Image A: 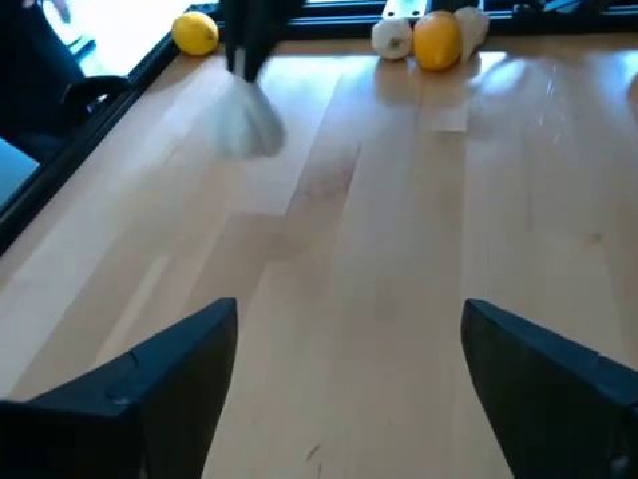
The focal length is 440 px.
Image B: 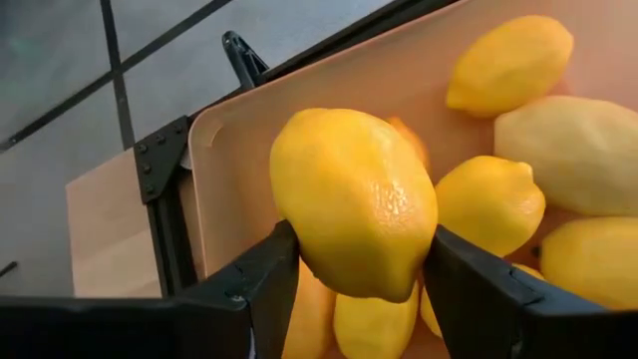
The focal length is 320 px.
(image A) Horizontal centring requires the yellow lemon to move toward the left.
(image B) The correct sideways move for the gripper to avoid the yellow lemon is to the left.
